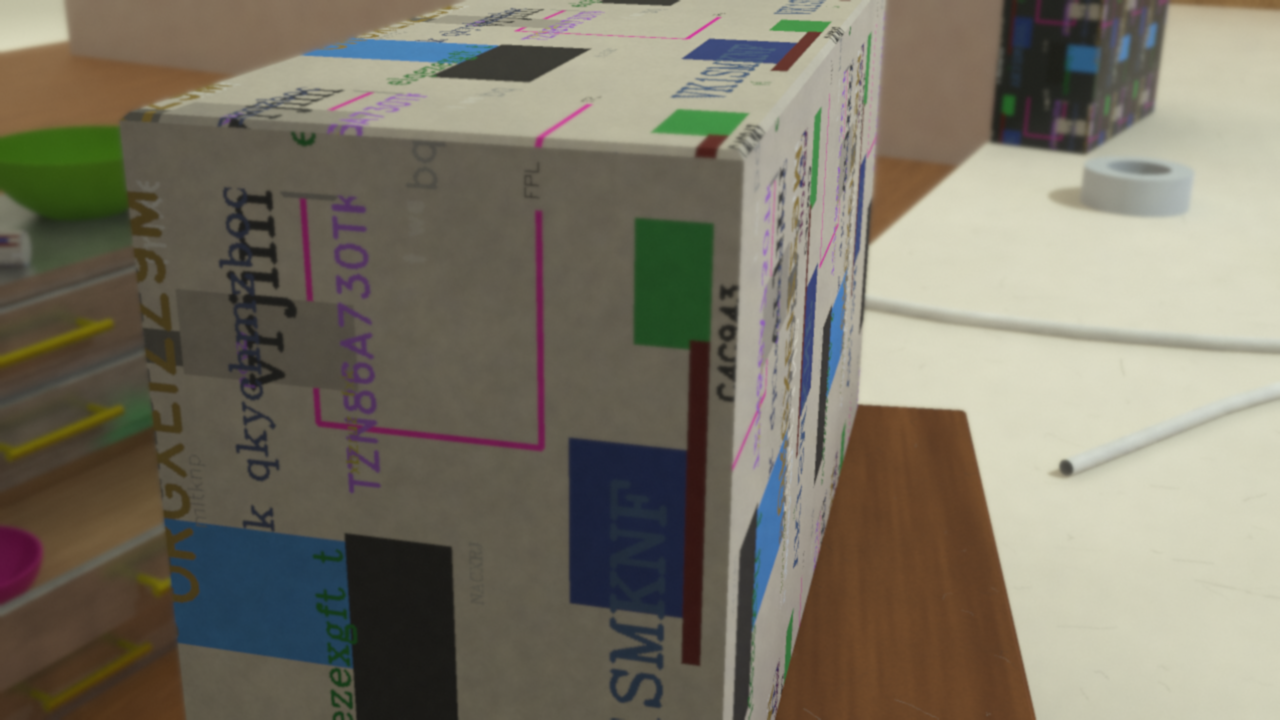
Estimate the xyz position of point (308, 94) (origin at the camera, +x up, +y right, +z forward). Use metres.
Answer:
(0.029, -0.037, 0.163)

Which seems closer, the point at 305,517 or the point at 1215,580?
the point at 305,517

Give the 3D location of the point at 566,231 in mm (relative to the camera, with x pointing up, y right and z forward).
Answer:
(13, -7, 144)

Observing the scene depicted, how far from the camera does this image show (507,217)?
145 millimetres

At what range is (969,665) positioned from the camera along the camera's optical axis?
229mm

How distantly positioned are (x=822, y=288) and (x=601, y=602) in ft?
0.27

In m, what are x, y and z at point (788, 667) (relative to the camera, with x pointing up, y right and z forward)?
(-0.048, 0.023, 0.228)

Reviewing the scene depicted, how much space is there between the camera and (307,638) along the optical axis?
0.17m

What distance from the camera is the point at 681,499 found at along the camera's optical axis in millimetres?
151

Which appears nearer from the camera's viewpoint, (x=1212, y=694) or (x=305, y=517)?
(x=305, y=517)

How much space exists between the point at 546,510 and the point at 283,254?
0.126 ft

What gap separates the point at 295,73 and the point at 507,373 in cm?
5.1

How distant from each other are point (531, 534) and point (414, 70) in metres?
0.06

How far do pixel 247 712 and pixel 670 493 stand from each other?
0.203 ft

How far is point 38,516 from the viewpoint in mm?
1445

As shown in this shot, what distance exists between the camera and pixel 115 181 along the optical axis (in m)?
1.47

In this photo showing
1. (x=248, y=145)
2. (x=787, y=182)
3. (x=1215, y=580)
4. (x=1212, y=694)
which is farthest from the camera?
(x=1215, y=580)

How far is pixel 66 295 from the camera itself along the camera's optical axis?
1.35 meters

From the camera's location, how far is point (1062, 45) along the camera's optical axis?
33.50 inches

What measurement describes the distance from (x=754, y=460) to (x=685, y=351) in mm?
24

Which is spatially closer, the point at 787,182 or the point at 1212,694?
the point at 787,182

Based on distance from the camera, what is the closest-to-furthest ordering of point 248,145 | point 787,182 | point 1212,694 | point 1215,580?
point 248,145
point 787,182
point 1212,694
point 1215,580

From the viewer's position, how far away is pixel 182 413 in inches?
6.39
